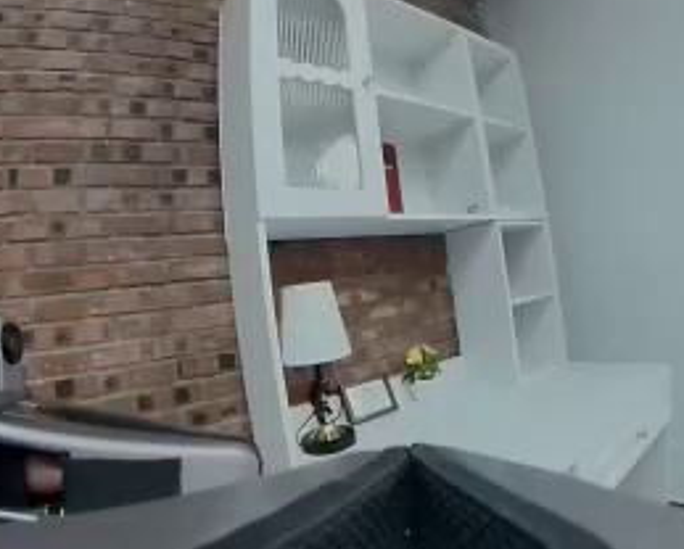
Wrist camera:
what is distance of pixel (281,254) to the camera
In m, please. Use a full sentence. The depth of pixel (281,254) is 1.141m.
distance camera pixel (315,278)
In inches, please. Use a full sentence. Seen from the camera, pixel (315,278) lies at a depth of 46.7in.
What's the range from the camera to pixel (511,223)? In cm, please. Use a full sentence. The z-distance from the camera to pixel (511,223) is 119.3cm.
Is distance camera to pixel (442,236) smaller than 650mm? No.
